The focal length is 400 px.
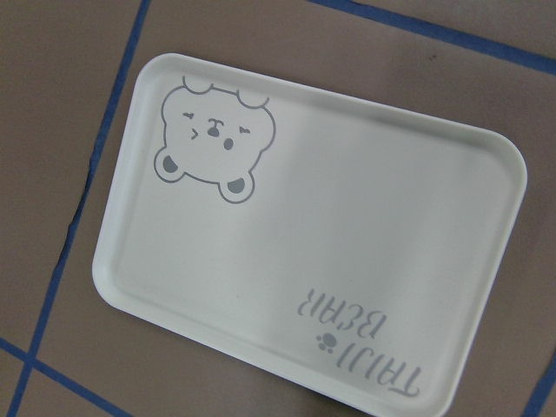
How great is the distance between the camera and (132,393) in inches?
14.29

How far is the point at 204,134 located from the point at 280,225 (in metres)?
0.100

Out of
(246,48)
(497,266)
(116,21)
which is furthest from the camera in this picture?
(116,21)

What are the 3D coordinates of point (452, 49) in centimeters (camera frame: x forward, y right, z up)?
(29.3, 12.6, 11.5)

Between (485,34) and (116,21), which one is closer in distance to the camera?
(485,34)

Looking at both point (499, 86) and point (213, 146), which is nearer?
point (499, 86)

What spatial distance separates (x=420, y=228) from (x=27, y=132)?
1.201ft

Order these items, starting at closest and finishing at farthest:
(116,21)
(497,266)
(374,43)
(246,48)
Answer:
(497,266) → (374,43) → (246,48) → (116,21)

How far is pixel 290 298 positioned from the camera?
0.325m

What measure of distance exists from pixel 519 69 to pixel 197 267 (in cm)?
28.8

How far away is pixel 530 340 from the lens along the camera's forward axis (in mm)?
287

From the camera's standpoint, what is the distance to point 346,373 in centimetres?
31.7

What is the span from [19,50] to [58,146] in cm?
10.3

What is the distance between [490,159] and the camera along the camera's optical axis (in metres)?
0.287

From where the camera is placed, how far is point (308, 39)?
1.037 feet

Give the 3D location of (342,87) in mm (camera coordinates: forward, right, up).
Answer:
(311, 49, 93)

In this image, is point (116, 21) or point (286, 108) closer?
point (286, 108)

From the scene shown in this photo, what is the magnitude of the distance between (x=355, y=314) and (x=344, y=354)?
0.033 meters

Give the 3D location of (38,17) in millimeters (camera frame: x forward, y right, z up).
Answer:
(375, -226, 178)

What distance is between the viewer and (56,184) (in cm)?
37.5

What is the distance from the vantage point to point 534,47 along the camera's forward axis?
0.281 m

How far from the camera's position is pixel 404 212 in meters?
0.303

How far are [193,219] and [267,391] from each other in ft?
0.512
